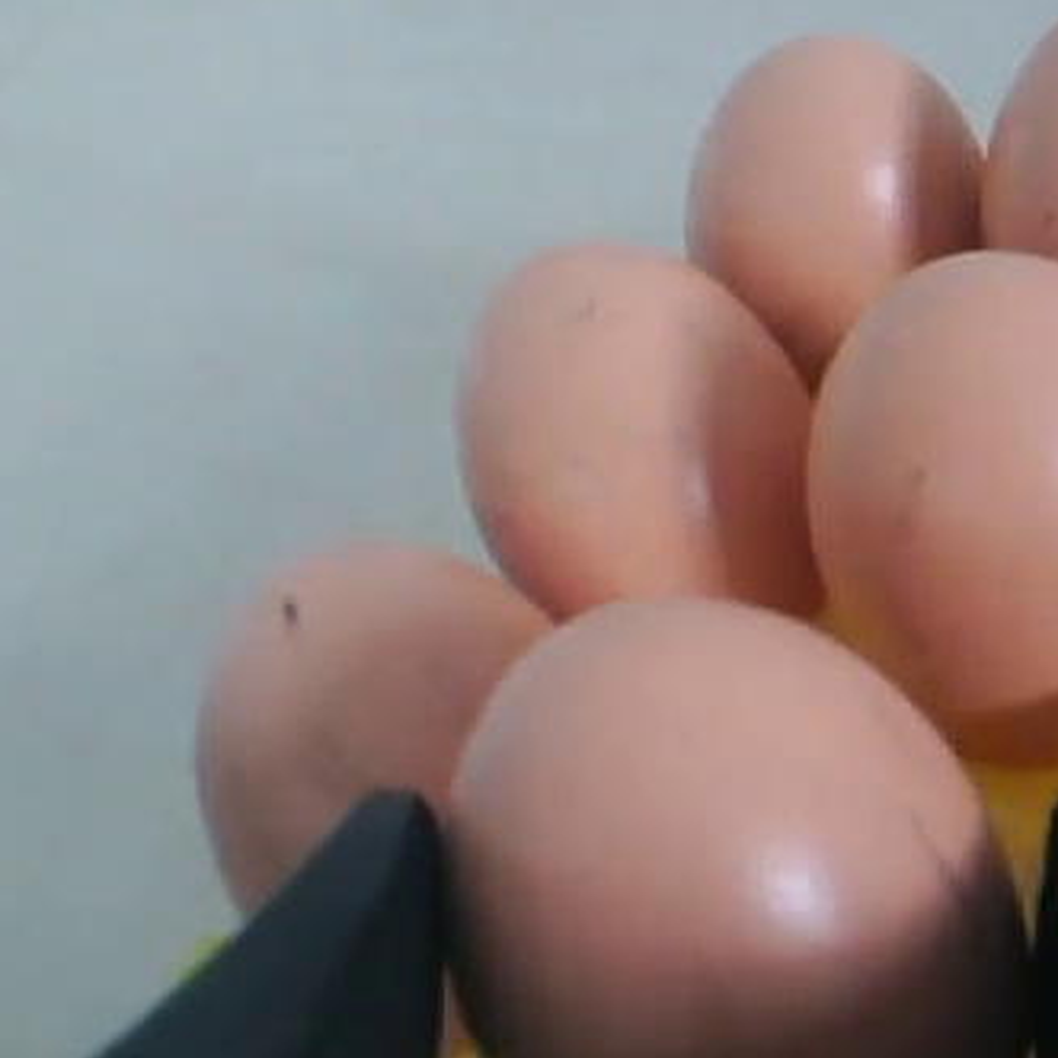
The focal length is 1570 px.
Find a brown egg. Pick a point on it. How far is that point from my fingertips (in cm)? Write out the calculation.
Where the fingertips would meet: at (745, 904), depth ≈ 12.0 cm
Brown egg: at (739, 934), depth ≈ 9.7 cm
Ahead = object depth − fingertip depth = 9.7 − 12.0 = -2.3 cm
Right of the fingertips ≈ 0.0 cm
Down from the fingertips ≈ -0.4 cm
Straight-line distance = √(ahead² + right² + down²) = √((-2.3)² + 0.0² + (-0.4)²) = 2.3 cm
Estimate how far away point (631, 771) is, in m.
0.10
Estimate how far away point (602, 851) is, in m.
0.10
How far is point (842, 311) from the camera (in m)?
0.20
